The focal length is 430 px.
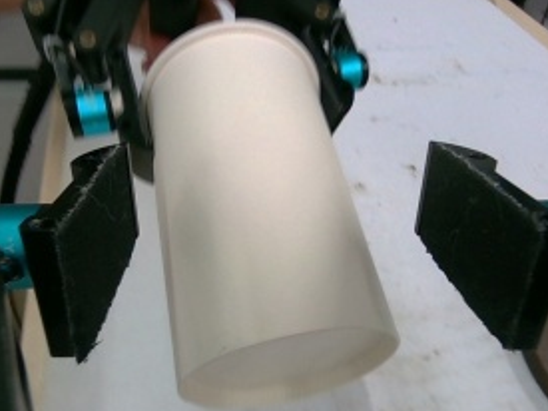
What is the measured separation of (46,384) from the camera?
205mm

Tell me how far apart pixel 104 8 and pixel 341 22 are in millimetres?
83

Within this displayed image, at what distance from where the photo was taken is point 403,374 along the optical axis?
23.4cm

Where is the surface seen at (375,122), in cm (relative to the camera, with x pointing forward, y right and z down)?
(37.2, 8.5, -7.0)

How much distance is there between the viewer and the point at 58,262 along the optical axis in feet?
0.228

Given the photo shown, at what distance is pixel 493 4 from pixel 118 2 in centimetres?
59.5

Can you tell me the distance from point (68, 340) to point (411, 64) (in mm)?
436

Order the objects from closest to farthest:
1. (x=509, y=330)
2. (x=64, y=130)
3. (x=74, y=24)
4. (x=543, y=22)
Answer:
(x=509, y=330) → (x=74, y=24) → (x=64, y=130) → (x=543, y=22)

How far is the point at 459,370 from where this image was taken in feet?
0.787

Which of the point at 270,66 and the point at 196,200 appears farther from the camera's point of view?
the point at 270,66

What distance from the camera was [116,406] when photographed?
8.04 inches

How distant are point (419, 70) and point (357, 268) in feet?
1.295

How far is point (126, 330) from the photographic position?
0.229 metres

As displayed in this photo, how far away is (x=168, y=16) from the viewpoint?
0.588 feet

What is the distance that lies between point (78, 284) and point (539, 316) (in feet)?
0.255

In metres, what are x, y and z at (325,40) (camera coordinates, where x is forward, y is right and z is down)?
(0.155, 0.018, -0.059)

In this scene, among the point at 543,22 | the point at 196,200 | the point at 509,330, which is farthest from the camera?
the point at 543,22

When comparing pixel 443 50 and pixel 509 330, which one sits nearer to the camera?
pixel 509 330

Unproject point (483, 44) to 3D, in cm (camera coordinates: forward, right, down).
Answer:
(48.6, 22.9, -17.6)

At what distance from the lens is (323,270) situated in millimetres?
86

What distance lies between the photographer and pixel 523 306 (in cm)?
7.3

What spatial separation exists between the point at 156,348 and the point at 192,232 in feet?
0.506

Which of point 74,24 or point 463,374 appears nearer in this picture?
point 74,24
